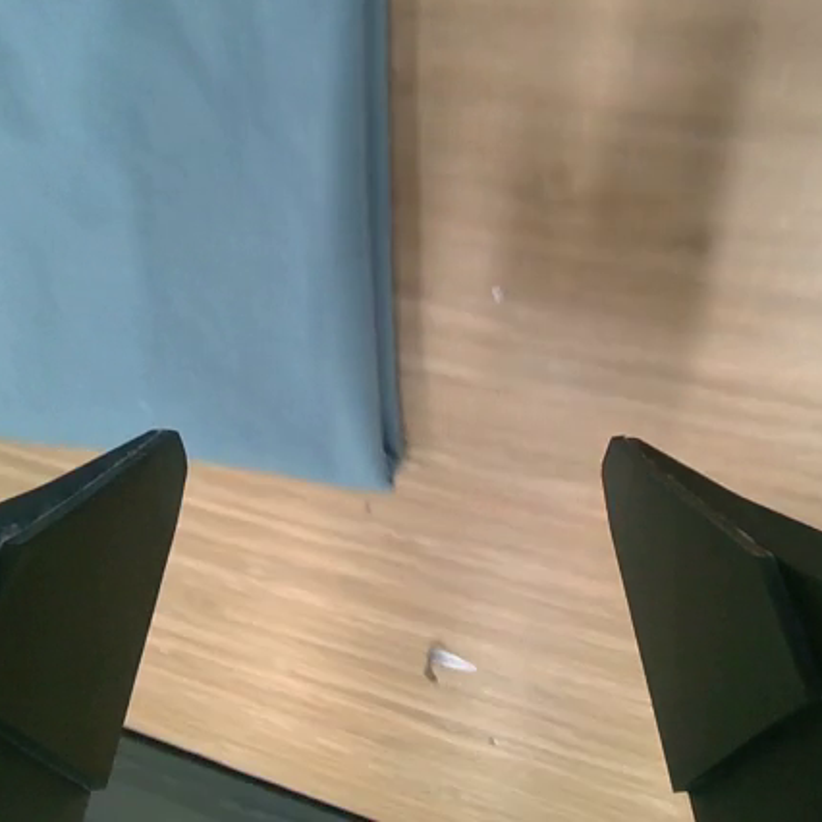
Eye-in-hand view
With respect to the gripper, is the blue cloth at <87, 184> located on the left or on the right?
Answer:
Left, no doubt.
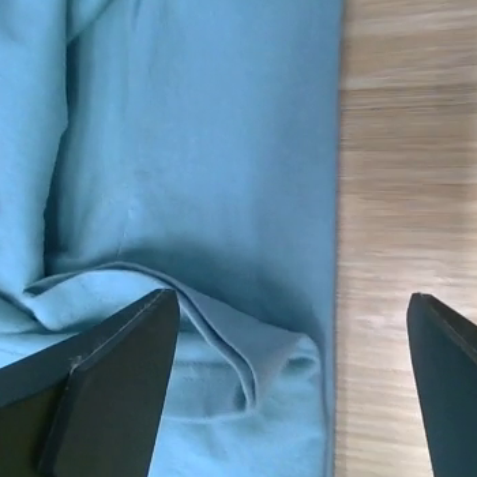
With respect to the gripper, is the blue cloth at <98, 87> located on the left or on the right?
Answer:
Left, no doubt.
